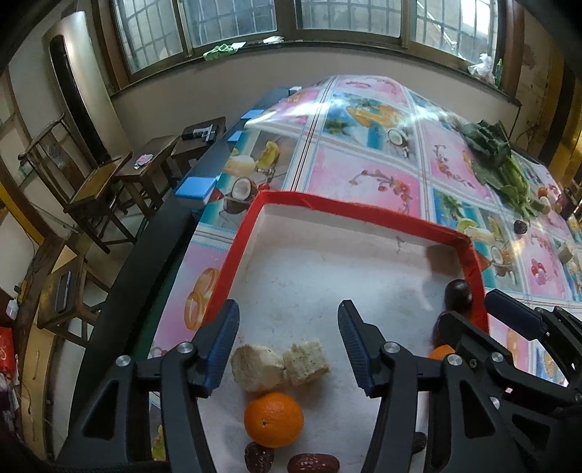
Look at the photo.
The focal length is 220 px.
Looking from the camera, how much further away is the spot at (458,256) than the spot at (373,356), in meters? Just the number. 0.090
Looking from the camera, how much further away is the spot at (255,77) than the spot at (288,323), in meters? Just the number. 0.752
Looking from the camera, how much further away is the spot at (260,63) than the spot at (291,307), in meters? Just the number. 0.684
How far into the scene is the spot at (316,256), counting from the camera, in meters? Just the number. 0.171
